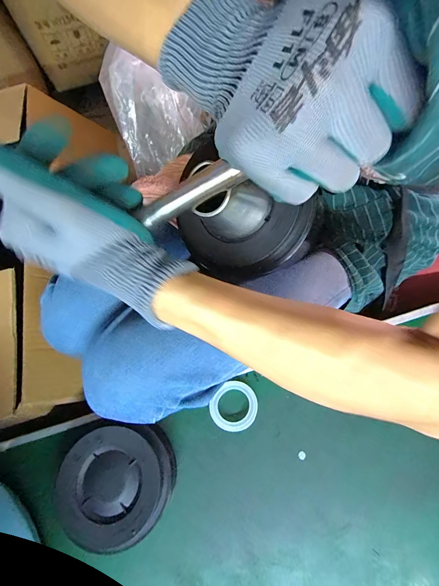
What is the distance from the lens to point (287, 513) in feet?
1.050

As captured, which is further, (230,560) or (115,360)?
(230,560)

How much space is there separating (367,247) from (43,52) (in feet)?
5.581

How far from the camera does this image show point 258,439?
0.351 metres

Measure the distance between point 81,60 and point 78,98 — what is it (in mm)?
168

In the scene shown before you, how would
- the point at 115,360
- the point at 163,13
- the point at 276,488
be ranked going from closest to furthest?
1. the point at 163,13
2. the point at 115,360
3. the point at 276,488

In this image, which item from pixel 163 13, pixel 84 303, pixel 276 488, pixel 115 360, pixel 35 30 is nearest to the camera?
pixel 163 13

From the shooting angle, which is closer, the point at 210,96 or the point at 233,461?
the point at 210,96

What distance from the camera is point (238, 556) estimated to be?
311 mm

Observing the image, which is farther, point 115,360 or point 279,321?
point 115,360

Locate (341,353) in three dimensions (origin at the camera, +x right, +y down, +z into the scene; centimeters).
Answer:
(7.0, 3.5, 16.8)

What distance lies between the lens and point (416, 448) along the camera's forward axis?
0.334m

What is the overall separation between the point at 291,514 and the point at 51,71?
1.878 m

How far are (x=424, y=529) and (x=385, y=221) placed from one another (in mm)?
332

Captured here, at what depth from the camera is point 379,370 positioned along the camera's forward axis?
0.164m

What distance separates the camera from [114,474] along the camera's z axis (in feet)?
1.016

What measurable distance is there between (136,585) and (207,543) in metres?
0.082

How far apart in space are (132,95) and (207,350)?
49.1 centimetres

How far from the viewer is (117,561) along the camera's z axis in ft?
1.009

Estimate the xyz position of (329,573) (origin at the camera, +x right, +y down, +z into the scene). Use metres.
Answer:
(0.113, 0.289, 0.300)

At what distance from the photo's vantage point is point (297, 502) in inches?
12.70

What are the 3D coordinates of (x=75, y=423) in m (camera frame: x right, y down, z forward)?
(-0.181, 0.164, 0.363)

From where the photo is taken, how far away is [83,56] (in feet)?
4.449
